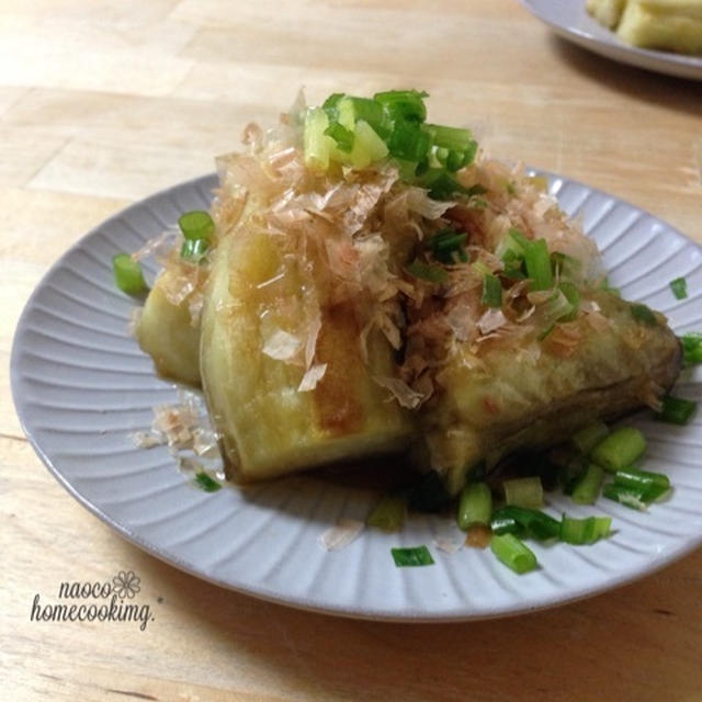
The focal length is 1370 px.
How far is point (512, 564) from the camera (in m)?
0.267
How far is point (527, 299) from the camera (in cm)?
29.8
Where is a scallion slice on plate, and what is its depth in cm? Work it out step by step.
Location: (513, 553)
Edge pixels: (493, 538), (534, 568)
Apparent size = sqrt((534 - 493)^2 + (568 - 538)^2) = 51 px
True size ≈ 1.0 cm
Distance from the camera = focal length * true size / apparent size = 1370 * 1.0 / 51 = 26.9 cm
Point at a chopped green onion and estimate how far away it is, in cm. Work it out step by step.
Location: (524, 522)
Edge pixels: (491, 518), (559, 529)
Apparent size = sqrt((559 - 491)^2 + (529 - 518)^2) = 69 px
True size ≈ 1.4 cm
Distance from the camera = focal length * true size / apparent size = 1370 * 1.4 / 69 = 27.8 cm
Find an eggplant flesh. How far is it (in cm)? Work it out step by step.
Location: (546, 388)
Edge pixels: (426, 439), (676, 338)
Apparent size = sqrt((676 - 426)^2 + (439 - 338)^2) = 270 px
True size ≈ 5.7 cm
Distance from the camera = focal length * true size / apparent size = 1370 * 5.7 / 270 = 28.9 cm
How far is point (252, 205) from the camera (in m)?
0.305
